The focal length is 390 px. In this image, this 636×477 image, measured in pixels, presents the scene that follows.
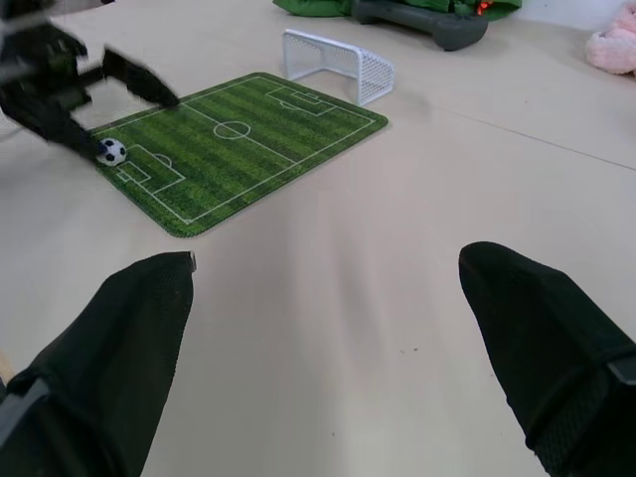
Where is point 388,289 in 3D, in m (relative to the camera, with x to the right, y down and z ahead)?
(0.044, 0.031, 0.227)

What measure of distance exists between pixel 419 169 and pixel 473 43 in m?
0.337

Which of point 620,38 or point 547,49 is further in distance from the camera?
point 547,49

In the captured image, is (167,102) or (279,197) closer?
(279,197)

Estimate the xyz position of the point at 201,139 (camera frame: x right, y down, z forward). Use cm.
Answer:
(-10.2, -8.8, 35.6)

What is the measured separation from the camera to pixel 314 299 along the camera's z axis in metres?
0.222

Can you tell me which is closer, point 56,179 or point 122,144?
point 56,179

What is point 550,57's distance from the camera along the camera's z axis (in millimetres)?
533

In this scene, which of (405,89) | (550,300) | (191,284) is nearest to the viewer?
(550,300)

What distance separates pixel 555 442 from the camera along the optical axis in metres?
0.067

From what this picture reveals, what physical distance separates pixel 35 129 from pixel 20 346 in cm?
17.6

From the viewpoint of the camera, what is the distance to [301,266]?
0.791ft

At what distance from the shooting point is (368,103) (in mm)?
418

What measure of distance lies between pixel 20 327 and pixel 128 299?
190 millimetres

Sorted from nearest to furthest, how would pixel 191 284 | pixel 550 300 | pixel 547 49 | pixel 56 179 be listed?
pixel 550 300, pixel 191 284, pixel 56 179, pixel 547 49

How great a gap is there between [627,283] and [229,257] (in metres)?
0.238

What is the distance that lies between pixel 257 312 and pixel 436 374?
0.098 m

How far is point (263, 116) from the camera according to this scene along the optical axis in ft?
1.283

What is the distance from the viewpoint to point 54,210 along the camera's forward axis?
28.4 centimetres

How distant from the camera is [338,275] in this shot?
0.235 meters

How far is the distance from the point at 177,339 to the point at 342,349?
4.82 inches

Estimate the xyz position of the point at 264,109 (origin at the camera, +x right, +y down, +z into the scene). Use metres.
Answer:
(-0.049, -0.130, 0.403)

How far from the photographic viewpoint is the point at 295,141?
355 millimetres
